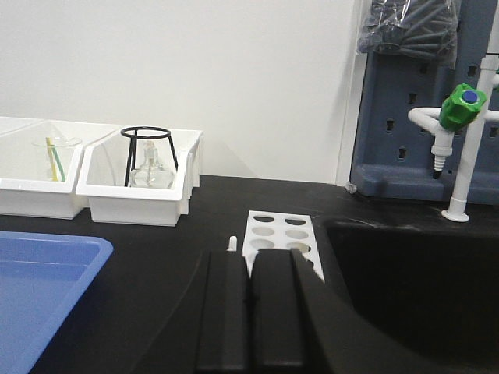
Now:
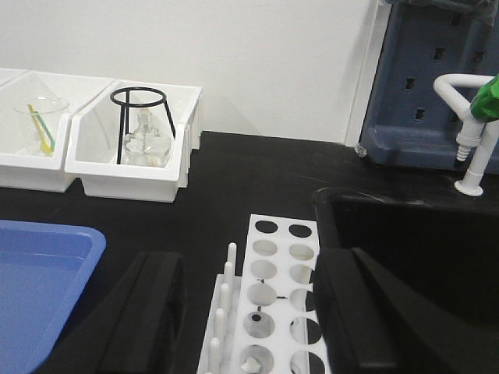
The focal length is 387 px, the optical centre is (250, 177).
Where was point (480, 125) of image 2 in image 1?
[450, 135]
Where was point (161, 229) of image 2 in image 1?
[164, 246]
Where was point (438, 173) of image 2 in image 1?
[425, 204]
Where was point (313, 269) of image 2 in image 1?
[307, 245]
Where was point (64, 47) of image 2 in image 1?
[79, 101]
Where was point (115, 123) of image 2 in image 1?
[121, 162]
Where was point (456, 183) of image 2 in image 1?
[443, 212]
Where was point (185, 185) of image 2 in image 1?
[186, 212]
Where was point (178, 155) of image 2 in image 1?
[180, 180]
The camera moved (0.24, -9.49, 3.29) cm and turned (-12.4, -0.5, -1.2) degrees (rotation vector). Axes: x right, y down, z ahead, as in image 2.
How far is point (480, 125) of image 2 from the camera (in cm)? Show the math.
Match in image 1: (450, 135)
Lens distortion: small
With the camera's turn undone = (450, 135) rotated by (12.4, 0.5, 1.2) degrees = (466, 51)
Parallax in y = 51 - 125 = -74 px
Pixels from centre = 51 - 177 = -126 px
Depth = (focal length * move down - pixels from centre * move ahead) / parallax = (387 * (-9.49) - (-126) * 3.29) / (-74) = (-3672.63 - (-414.54)) / (-74) = -3258.09 / (-74) = 44.0 cm
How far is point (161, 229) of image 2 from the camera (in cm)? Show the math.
Match in image 1: (164, 246)
Lens distortion: small
With the camera's turn undone = (164, 246) rotated by (12.4, 0.5, 1.2) degrees = (168, 160)
Parallax in y = 160 - 229 = -69 px
Pixels from centre = 160 - 177 = -17 px
Depth = (focal length * move down - pixels from centre * move ahead) / parallax = (387 * (-9.49) - (-17) * 3.29) / (-69) = (-3672.63 - (-55.93)) / (-69) = -3616.7 / (-69) = 52.4 cm
